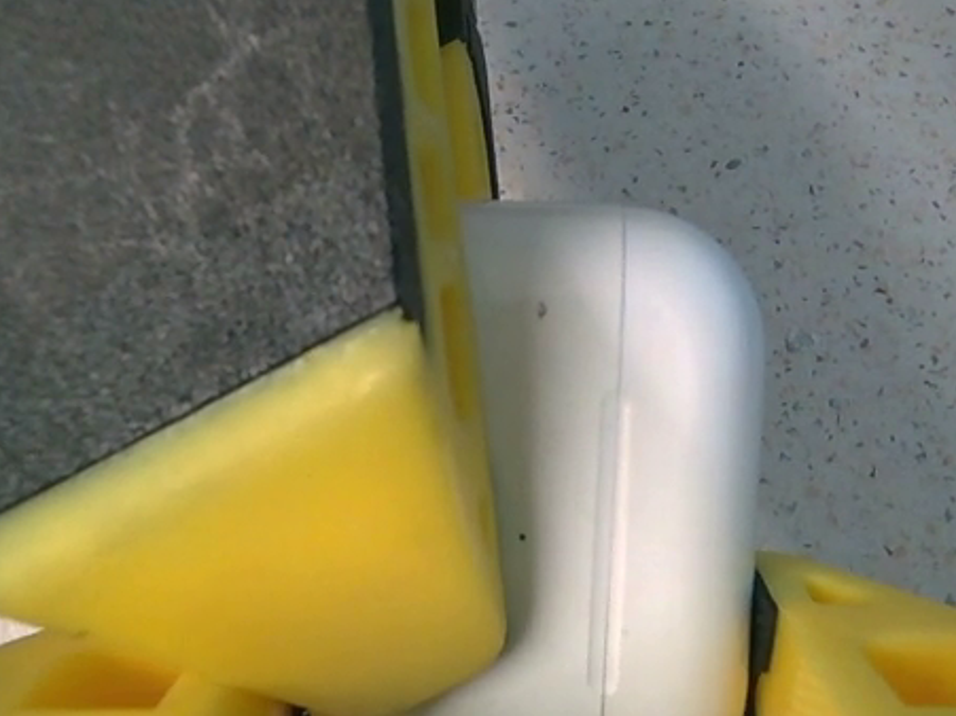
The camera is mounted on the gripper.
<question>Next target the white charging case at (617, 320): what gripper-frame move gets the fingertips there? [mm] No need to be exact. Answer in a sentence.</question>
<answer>8 millimeters to the right, 37 millimeters up and 3 millimeters back to get there.</answer>
